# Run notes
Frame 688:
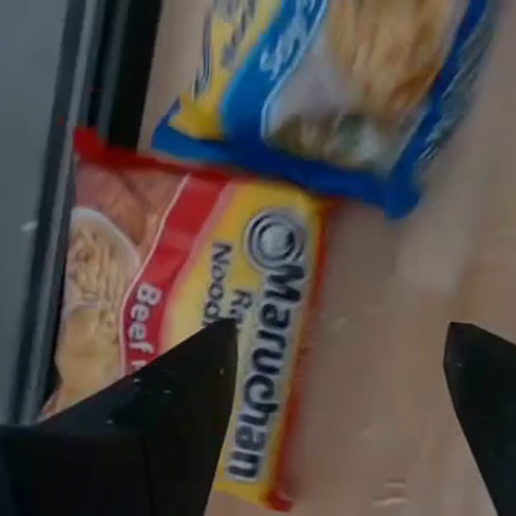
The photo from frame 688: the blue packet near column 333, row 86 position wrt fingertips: 0.2 cm to the left; 5.8 cm up; 5.8 cm forward
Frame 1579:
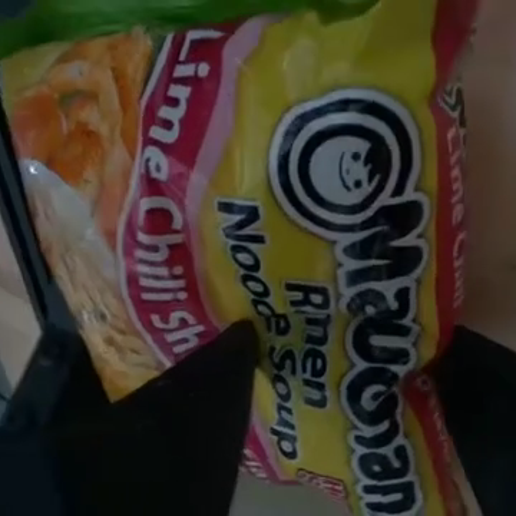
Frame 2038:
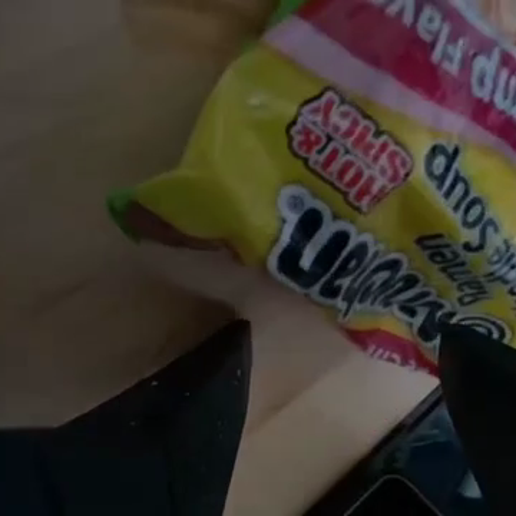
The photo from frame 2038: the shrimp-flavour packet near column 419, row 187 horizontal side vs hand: right
